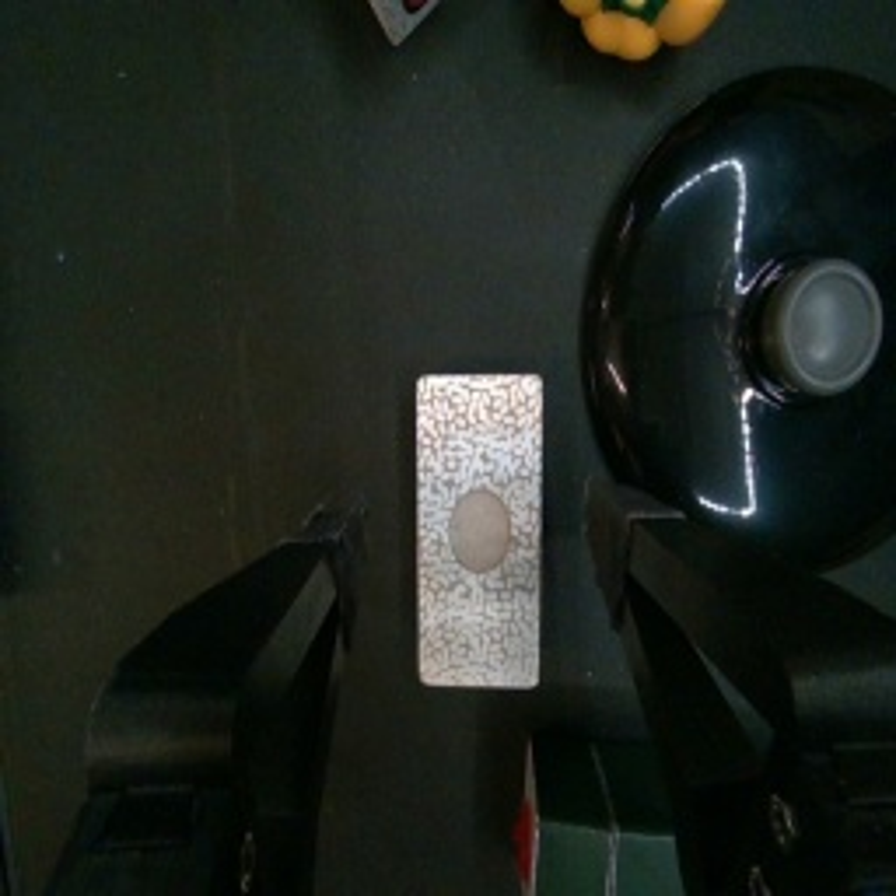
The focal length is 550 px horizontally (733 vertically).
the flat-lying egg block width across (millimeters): 35
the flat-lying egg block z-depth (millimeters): 168
